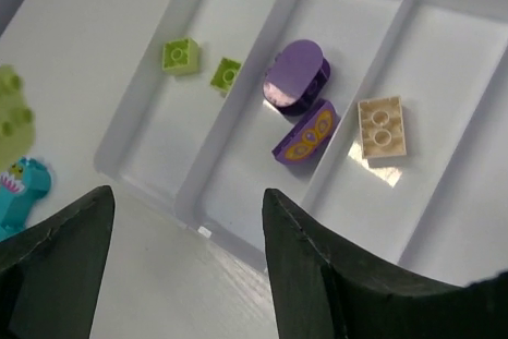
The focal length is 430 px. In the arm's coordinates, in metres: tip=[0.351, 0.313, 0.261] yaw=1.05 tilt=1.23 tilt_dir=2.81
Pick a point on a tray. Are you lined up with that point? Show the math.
Tray: pixel (460, 93)
Spot straight below the gripper: (334, 244)
Gap right in the picture ≈ 0.106 m
Gap up in the picture ≈ 0.110 m
Picture right, in the arm's axes = (cos(yaw), sin(yaw)) = (cos(1.05), sin(1.05)) = (0.498, 0.867)
Picture up, in the arm's axes = (-sin(yaw), cos(yaw)) = (-0.867, 0.498)
Move = gap right * picture right + gap up * picture up = 0.106 * (0.498, 0.867) + 0.110 * (-0.867, 0.498) = (-0.043, 0.147) m
Target = tip + move = (0.351, 0.313) + (-0.043, 0.147) = (0.308, 0.460) m
Length of the move = sqrt((-0.043)^2 + 0.147^2) = 0.153 m
Lined up (within 0.02 m)? 0.153 >= 0.02, so no
